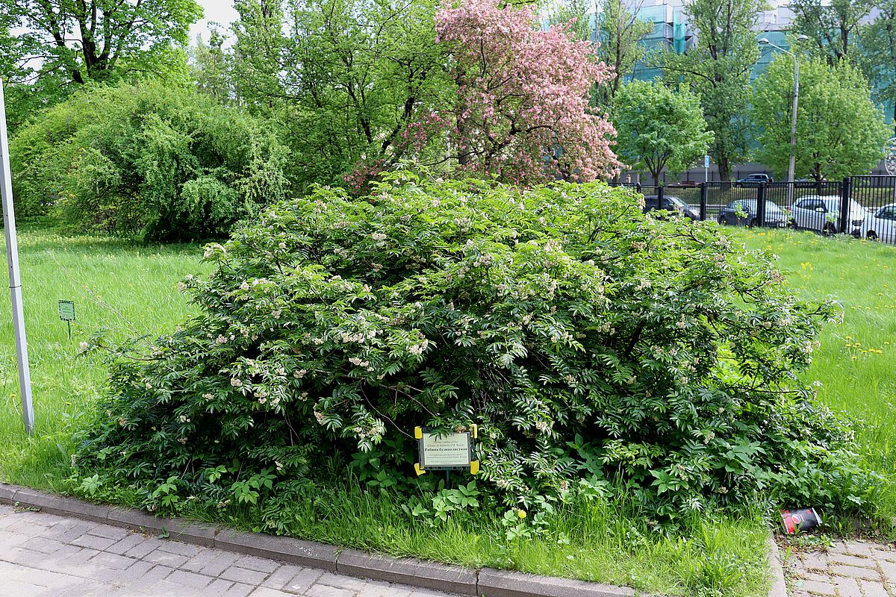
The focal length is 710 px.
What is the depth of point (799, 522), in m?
4.21
